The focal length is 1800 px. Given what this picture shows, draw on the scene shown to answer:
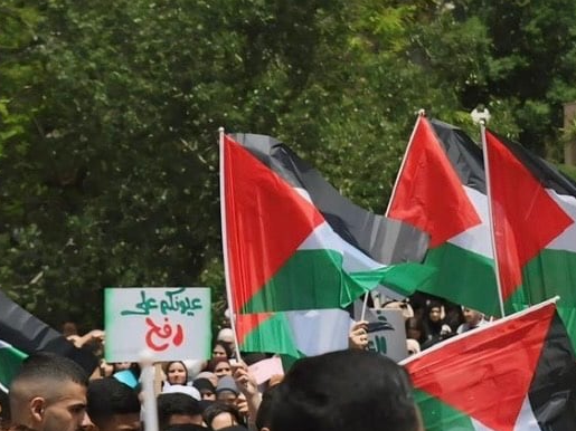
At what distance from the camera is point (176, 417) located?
878cm

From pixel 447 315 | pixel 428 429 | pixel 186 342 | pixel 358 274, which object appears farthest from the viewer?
pixel 447 315

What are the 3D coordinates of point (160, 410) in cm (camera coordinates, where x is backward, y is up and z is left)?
(-886, -96, 63)

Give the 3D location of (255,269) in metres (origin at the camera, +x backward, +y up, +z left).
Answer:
(-12.07, -0.36, 0.22)

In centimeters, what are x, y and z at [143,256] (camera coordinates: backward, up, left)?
(-2458, -56, 196)

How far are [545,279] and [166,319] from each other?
4.36m

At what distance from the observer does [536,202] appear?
1123cm

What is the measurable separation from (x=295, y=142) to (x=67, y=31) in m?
3.75

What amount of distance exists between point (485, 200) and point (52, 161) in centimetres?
1705

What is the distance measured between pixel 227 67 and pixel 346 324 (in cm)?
1323

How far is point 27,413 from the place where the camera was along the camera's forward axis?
7.61 metres

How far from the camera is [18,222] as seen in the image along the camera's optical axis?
101ft

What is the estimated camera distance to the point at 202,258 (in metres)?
24.5

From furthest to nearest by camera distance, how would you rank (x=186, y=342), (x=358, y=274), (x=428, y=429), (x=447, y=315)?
(x=447, y=315) > (x=186, y=342) > (x=358, y=274) > (x=428, y=429)

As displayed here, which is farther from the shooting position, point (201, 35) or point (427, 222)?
point (201, 35)

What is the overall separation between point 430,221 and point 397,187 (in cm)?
33

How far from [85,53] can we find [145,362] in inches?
856

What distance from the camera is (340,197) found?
12.5 metres

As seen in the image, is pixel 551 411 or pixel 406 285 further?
pixel 406 285

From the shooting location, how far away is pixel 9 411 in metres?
8.17

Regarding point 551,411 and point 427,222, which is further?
point 427,222

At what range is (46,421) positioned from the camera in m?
7.57

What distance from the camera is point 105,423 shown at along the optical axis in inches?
310
